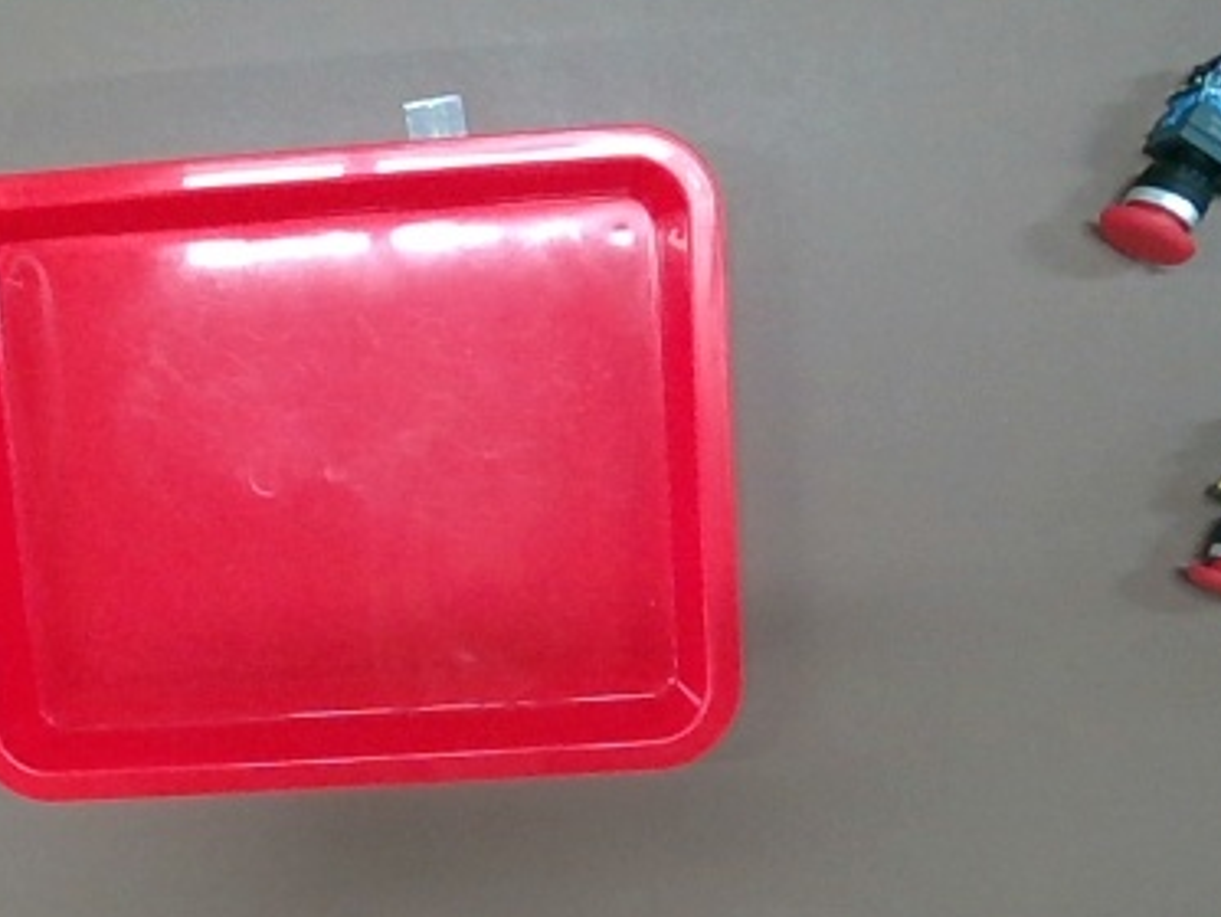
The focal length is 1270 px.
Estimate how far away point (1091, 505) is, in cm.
54.5
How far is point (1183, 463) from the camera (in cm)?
54.1
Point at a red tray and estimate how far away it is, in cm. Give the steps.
Position in the image: (335, 447)
Edge pixels: (310, 152), (346, 780)
Apparent size = √((346 − 310)² + (780 − 152)²) = 629 px
Physical size ≈ 26.4 cm
Distance from the camera = focal length × physical size ÷ apparent size = 1270 × 26.4 ÷ 629 = 53.3 cm
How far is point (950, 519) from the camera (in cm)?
54.9
